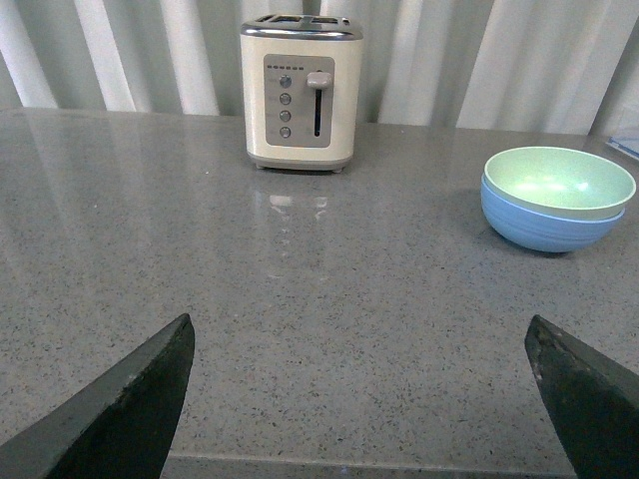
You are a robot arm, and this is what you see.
**Measure point (329, 389) to point (396, 437), straight line. I need it in cm.**
Somewhere around 5.0cm.

**Camera-to-point (329, 389) range in cm?**
I'd estimate 25.8cm.

**For this image, is point (396, 437) less than 40cm away from the camera? Yes or no?**
yes

**i need the depth for point (623, 157)
I need it in cm.**
I'd say 69.6cm.

**Range to point (619, 19) in cm?**
Point (619, 19) sits about 66.7cm away.

**Please compare point (371, 346) and point (191, 337) and say which is nearer to the camera.**
Point (191, 337) is closer.

